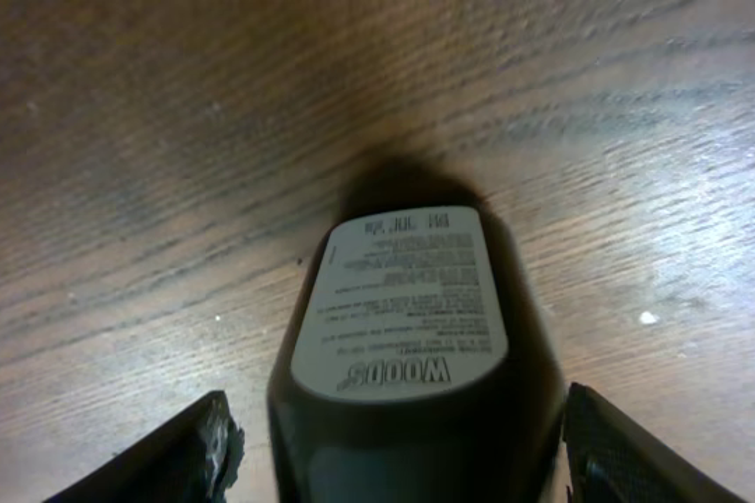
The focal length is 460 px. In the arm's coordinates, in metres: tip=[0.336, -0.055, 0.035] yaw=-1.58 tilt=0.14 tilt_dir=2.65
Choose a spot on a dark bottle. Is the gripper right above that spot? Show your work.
Dark bottle: at (417, 391)
Where the gripper would land: (391, 287)
Gap right in the image ≈ 0.007 m
Gap up in the image ≈ 0.025 m (as if seen from straight overhead; perspective puts the point's pixel below the landing spot)
Image right, in the arm's axes = (cos(yaw), sin(yaw)) = (cos(-1.58), sin(-1.58)) = (-0.009, -1.000)
Image up, in the arm's axes = (-sin(yaw), cos(yaw)) = (1.000, -0.009)
Move = gap right * image right + gap up * image up = 0.007 * (-0.009, -1.000) + 0.025 * (1.000, -0.009) = (0.025, -0.007) m
New position = tip + move = (0.336, -0.055) + (0.025, -0.007) = (0.361, -0.062) m
Distance to move = sqrt(0.025^2 + (-0.007)^2) = 0.026 m
Lined up (within 0.02 m)? 0.026 >= 0.02, so no
